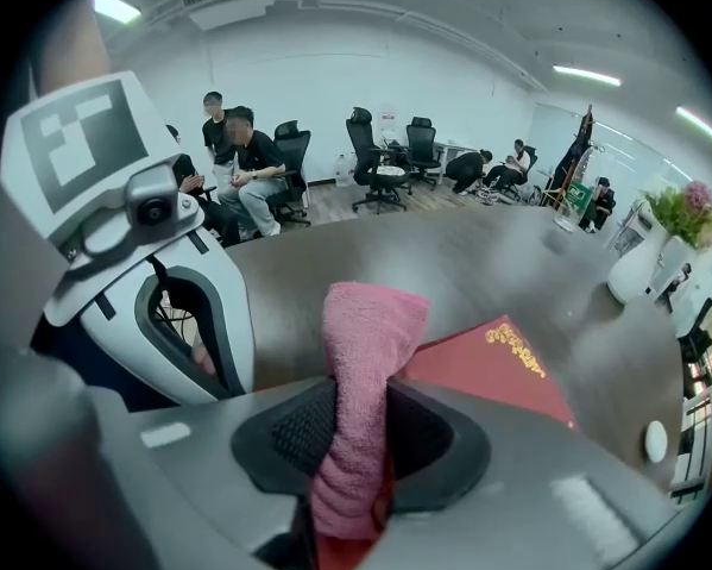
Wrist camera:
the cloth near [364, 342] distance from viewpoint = 10.1 centimeters
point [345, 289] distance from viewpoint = 12.3 centimeters
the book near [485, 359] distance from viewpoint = 10.8 centimeters
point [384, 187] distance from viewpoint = 179.4 centimeters
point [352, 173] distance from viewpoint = 268.7 centimeters
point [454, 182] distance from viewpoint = 289.5 centimeters
